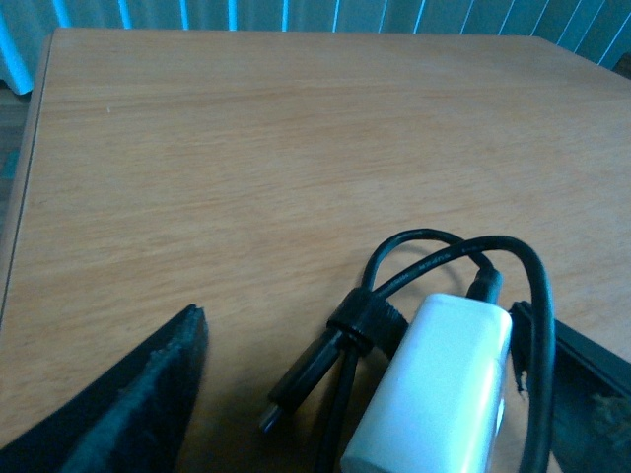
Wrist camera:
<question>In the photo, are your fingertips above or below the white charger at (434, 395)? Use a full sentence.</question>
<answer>In the photo, the fingertips are above the white charger at (434, 395).</answer>
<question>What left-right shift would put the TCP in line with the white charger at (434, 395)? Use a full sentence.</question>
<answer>The TCP must translate sideways to align with the white charger at (434, 395), by 1.5 centimeters right.</answer>
